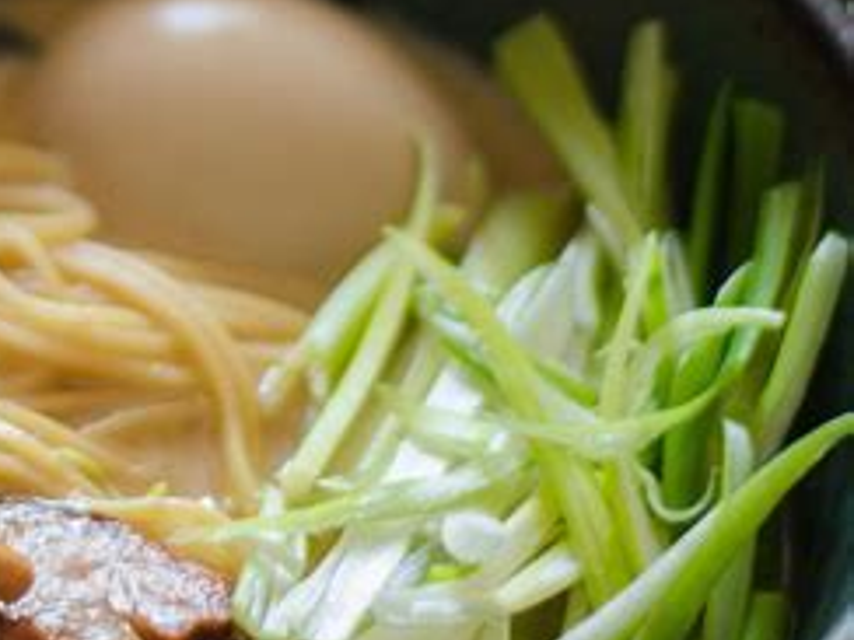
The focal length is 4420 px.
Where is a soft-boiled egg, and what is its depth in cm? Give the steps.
Position in the image: (239, 120)
Endpoints: (36, 78), (463, 169)
Size in the image = √((463 - 36)² + (169 - 78)²) = 437 px
Physical size ≈ 5.3 cm
Distance from the camera = focal length · physical size / size in the image = 4420 · 5.3 / 437 = 53.6 cm
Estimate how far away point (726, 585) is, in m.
0.483
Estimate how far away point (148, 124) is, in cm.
53.8
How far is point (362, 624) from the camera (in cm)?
48.4
